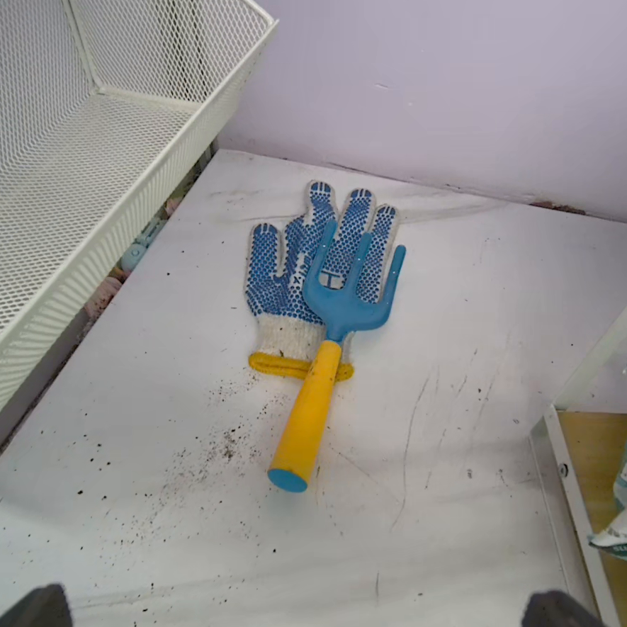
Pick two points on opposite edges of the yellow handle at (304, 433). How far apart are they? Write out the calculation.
Real span ≈ 9.9 cm
Endpoints: (285, 485), (337, 347)
Span in the image = √((337 − 285)² + (485 − 347)²) = 147 px
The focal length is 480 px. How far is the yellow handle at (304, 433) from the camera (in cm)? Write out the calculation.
Distance from the camera = focal length × real span ÷ span in the image = 480 × 9.9 ÷ 147 = 32.3 cm
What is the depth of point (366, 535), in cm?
28.4
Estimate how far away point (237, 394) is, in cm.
34.3
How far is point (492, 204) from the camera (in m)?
0.465
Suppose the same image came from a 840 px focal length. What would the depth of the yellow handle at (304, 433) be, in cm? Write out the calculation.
Distance from the camera = focal length × real span ÷ span in the image = 840 × 9.9 ÷ 147 = 56.6 cm
